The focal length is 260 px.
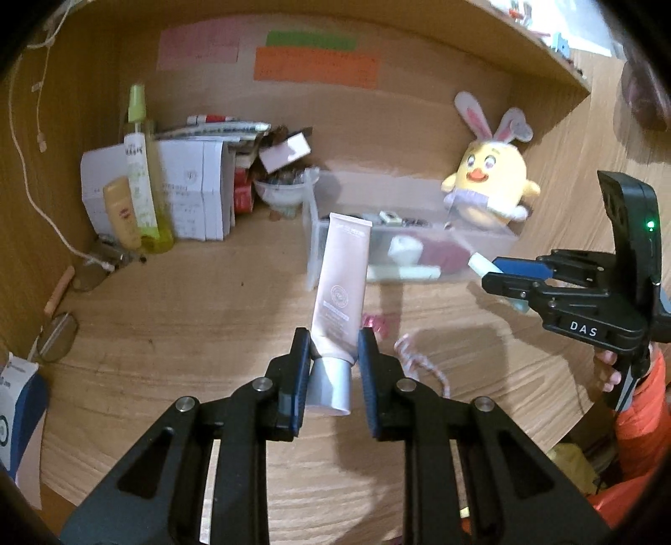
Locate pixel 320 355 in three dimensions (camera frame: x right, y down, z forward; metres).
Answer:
(-0.007, 0.037, 0.110)

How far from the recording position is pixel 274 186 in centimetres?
34.9

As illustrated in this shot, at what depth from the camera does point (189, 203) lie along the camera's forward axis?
0.922 feet

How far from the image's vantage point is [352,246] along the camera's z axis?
0.169 metres

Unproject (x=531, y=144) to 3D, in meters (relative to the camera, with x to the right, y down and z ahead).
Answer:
(0.402, -0.260, 0.365)

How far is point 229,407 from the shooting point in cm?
6.1

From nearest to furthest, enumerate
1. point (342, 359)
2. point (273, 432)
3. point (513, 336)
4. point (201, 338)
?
point (273, 432) < point (342, 359) < point (201, 338) < point (513, 336)

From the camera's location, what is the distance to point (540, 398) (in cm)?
17.0

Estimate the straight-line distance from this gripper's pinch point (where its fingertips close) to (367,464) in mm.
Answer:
97

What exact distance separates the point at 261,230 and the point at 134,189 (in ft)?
0.617

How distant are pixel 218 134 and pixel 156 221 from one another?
135mm

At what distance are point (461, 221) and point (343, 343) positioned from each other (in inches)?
14.04

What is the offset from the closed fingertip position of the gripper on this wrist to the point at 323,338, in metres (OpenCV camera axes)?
(-0.005, -0.004, -0.015)

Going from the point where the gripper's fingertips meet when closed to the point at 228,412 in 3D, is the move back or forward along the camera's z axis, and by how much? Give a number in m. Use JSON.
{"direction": "back", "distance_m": 0.071}

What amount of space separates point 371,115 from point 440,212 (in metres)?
0.215

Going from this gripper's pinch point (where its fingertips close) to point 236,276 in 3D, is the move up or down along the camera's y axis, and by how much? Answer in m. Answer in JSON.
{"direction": "up", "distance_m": 0.029}

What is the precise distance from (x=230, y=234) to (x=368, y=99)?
1.080ft

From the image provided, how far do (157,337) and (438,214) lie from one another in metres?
0.439

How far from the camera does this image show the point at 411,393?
0.225 ft

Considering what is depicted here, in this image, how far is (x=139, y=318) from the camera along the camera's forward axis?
0.201m

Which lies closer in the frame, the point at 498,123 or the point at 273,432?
the point at 273,432

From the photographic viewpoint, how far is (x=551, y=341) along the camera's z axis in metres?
0.230

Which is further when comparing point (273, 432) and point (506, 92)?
point (506, 92)

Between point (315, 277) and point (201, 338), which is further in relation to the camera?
point (315, 277)

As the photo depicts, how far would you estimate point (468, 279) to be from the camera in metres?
0.308

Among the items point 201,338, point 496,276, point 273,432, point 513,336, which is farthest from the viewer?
point 513,336

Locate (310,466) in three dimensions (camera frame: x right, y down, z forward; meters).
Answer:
(-0.016, 0.127, 0.132)
